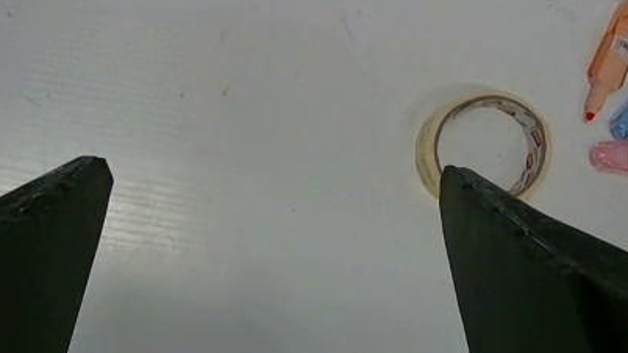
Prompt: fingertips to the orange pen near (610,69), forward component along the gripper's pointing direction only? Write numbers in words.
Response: nine inches

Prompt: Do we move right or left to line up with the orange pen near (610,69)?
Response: right

